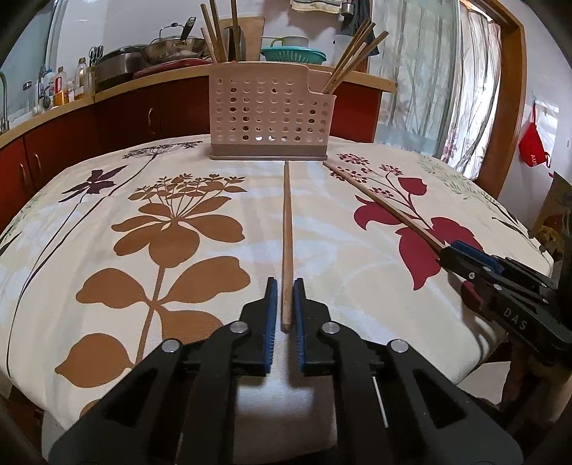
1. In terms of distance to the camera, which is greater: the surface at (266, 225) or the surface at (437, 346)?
the surface at (266, 225)
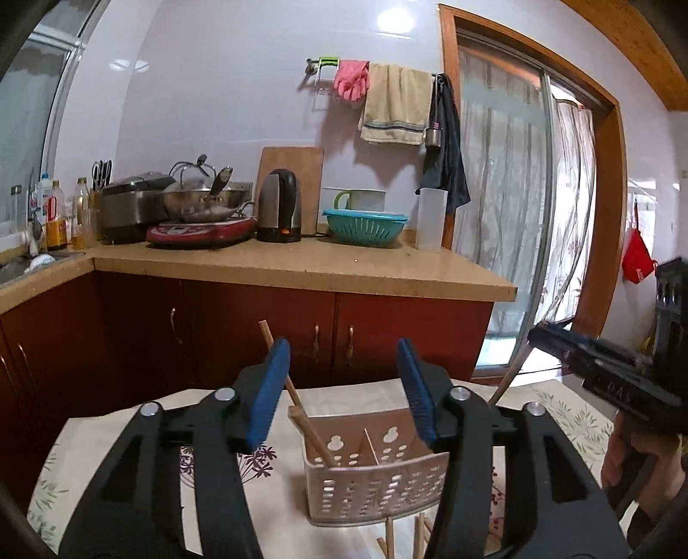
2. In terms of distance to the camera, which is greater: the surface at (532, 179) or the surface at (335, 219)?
the surface at (532, 179)
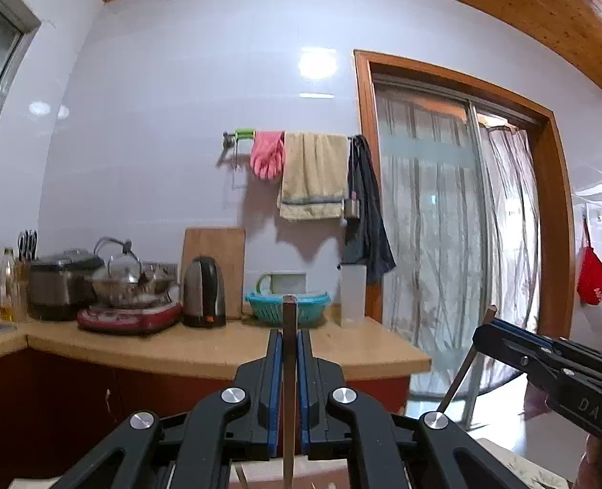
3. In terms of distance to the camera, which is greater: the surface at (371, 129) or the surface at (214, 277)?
the surface at (371, 129)
